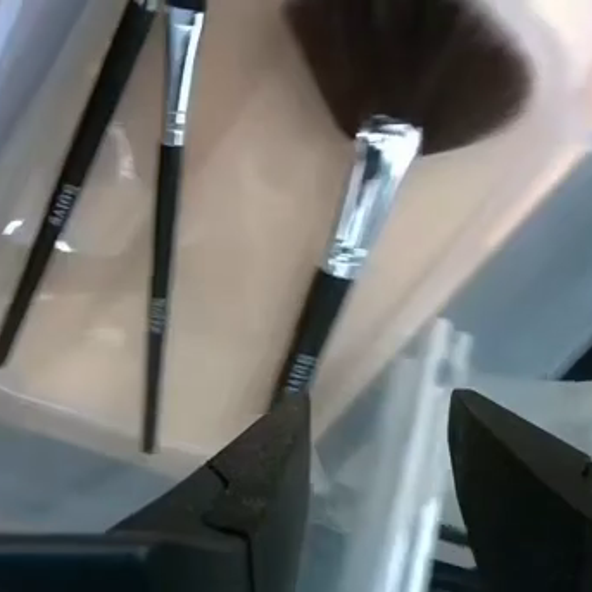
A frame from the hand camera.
1. If this photo were printed on clear film and viewed from the back, would the black-handled brush at pixel (78, 157) be on the right or left of the large brush at pixel (420, 66)? Format: JSON
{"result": "right"}
2. If the camera had to face away from the silver ferrule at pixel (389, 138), which way would it rotate, left or right? Format: JSON
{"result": "left"}
3. Which border of the frame, left or right, lies nearest the silver ferrule? Format: JSON
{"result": "right"}
4. From the camera's view, which way should the large brush at pixel (420, 66) be slid if it is meant to get closer to the black-handled brush at pixel (78, 157) sideways: left or right? Format: JSON
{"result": "left"}
